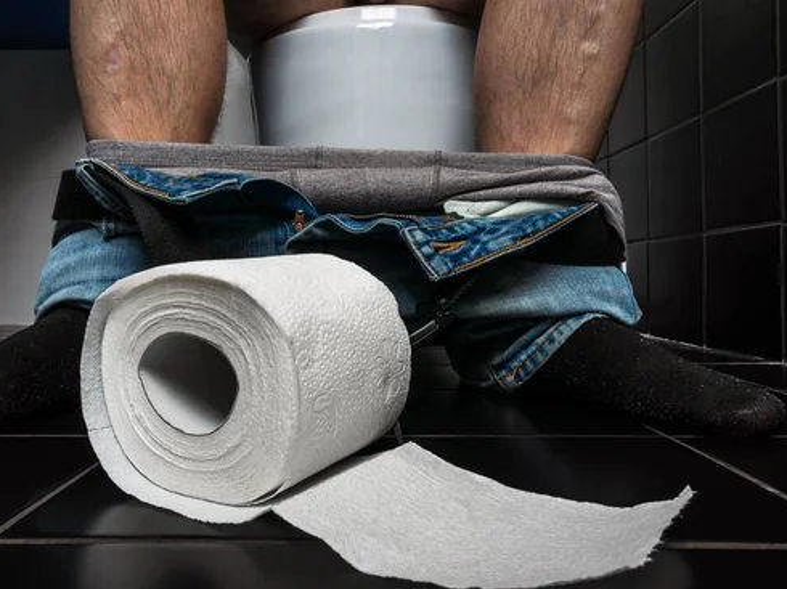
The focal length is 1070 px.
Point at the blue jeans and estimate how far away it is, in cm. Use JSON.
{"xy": [387, 246], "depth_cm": 78.3}
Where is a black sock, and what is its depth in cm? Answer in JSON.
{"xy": [654, 384], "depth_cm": 68.7}
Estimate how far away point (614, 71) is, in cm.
81.6
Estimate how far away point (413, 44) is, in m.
0.930
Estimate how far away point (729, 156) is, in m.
1.158
